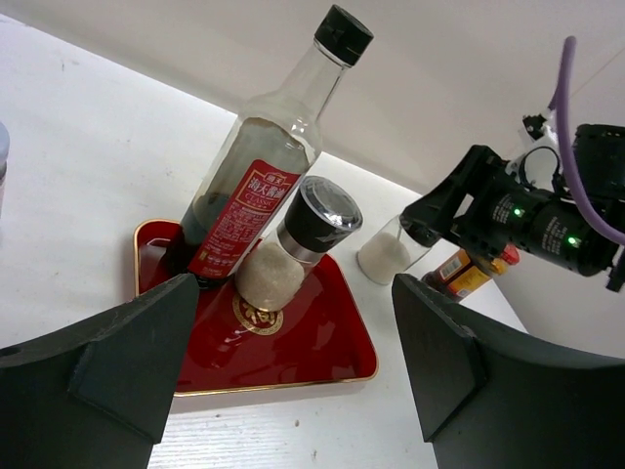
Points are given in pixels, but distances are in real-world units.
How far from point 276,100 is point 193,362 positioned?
20.7 cm

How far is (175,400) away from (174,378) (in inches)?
6.88

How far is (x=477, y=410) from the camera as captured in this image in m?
0.077

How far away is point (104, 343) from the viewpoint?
0.082 m

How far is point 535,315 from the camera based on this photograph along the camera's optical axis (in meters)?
0.764

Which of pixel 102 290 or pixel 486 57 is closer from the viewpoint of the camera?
pixel 102 290

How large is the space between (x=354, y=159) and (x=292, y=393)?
572mm

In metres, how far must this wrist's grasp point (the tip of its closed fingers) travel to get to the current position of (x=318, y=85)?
0.149

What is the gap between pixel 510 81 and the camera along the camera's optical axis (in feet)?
2.401

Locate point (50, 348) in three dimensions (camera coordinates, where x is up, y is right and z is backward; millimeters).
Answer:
(-22, -51, -76)

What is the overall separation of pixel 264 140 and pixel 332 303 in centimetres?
24.3

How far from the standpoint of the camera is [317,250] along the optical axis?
326 millimetres

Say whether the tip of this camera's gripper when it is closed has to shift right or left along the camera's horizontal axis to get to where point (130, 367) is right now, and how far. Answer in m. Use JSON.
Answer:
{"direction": "left", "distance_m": 0.038}

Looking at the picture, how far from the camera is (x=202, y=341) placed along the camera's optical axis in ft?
1.037

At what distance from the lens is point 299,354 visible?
1.198 feet

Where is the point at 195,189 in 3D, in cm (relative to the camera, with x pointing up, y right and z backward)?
(6.0, -12.9, -44.6)

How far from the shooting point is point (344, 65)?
233 millimetres

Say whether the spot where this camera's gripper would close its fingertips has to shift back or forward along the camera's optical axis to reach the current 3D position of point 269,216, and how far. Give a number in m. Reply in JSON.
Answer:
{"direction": "forward", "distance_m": 0.145}

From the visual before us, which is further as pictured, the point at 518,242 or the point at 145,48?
the point at 145,48

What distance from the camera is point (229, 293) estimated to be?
1.199ft

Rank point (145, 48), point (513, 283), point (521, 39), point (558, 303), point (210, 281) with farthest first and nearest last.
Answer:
1. point (513, 283)
2. point (558, 303)
3. point (521, 39)
4. point (145, 48)
5. point (210, 281)

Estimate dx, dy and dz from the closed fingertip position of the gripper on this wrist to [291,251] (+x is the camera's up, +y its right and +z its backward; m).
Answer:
(0.007, -0.007, -0.177)

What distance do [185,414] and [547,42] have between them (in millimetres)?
823

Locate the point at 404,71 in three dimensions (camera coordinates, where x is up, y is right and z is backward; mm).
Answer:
(298, 176, -672)

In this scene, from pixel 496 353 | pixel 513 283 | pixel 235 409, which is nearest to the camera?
pixel 496 353

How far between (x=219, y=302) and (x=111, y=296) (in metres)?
0.092

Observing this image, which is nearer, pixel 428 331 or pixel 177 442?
pixel 428 331
